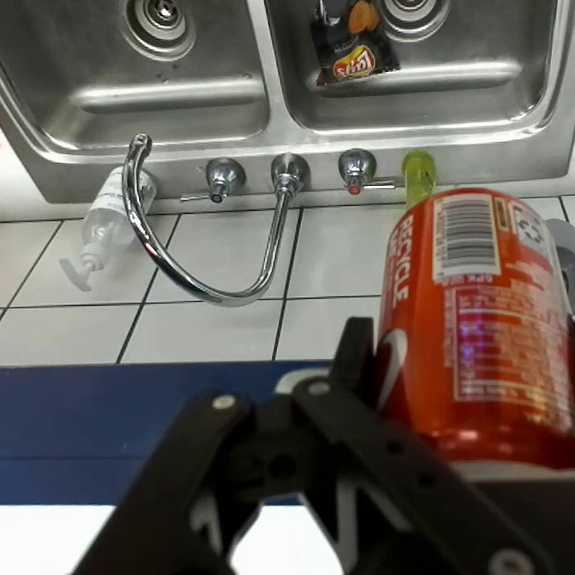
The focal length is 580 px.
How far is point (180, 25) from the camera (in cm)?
89.1
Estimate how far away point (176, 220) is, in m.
0.954
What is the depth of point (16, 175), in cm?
91.6
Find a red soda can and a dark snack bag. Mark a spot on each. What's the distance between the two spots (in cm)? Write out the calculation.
Red soda can: pixel (488, 319), depth ≈ 13.7 cm
Dark snack bag: pixel (353, 53), depth ≈ 83.4 cm
Offset across the image ≈ 33.8 cm
Depth offset = 83.4 - 13.7 = 69.7 cm
Straight-line distance = sqrt(offset across the image^2 + depth offset^2) = sqrt(33.8^2 + 69.7^2) = 77.5 cm
